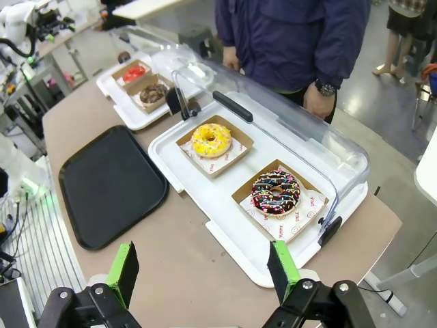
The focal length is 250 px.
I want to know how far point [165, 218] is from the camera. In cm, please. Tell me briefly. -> Depth: 50.9 centimeters.
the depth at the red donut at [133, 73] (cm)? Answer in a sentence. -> The red donut at [133, 73] sits about 83.9 centimeters away.
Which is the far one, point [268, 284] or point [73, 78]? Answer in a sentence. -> Point [73, 78] is the farther one.
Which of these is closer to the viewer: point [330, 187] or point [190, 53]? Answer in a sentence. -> Point [330, 187] is in front.
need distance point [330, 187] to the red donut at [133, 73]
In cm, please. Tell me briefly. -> roughly 76.8 centimeters
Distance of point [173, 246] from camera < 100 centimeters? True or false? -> True
